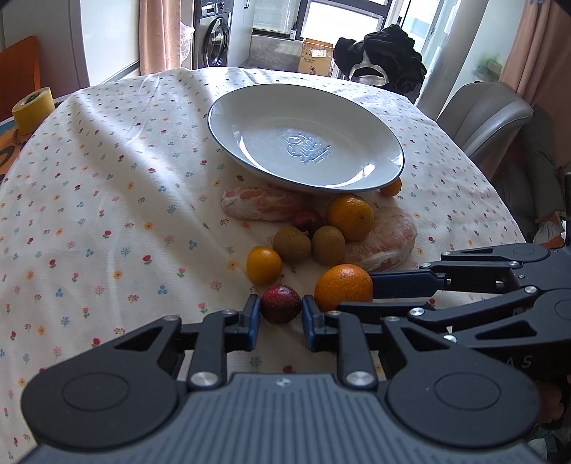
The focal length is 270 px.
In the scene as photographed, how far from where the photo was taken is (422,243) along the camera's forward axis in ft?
0.758

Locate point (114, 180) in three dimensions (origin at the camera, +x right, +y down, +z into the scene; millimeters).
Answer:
(-160, -55, 211)

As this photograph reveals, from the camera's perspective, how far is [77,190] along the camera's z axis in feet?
0.649

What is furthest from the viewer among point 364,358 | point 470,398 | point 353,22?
point 353,22

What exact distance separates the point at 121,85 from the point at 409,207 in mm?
484

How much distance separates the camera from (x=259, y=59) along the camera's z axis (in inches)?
91.03

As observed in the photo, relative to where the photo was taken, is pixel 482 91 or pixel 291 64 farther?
pixel 291 64

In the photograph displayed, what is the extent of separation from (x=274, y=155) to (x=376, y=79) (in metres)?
1.060

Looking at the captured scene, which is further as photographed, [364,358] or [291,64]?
[291,64]

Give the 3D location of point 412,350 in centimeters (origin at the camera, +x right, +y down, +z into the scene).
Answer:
(3.8, 3.3, 6.6)

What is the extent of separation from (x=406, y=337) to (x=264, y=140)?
24.1cm

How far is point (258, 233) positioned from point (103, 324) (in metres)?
0.134

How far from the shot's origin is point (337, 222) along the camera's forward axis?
0.633ft

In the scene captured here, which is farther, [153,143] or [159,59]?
[159,59]

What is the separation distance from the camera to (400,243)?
0.199 meters

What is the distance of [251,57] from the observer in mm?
2293

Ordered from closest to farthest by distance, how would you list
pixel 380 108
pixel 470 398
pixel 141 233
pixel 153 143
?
pixel 470 398 → pixel 141 233 → pixel 153 143 → pixel 380 108

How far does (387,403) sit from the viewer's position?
48 mm

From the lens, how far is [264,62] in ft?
7.673

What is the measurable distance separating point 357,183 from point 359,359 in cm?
20.4

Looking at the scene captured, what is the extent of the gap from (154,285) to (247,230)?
82mm

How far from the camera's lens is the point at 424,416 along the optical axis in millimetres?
41

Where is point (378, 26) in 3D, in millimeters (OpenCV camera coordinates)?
(949, -2101, 1875)
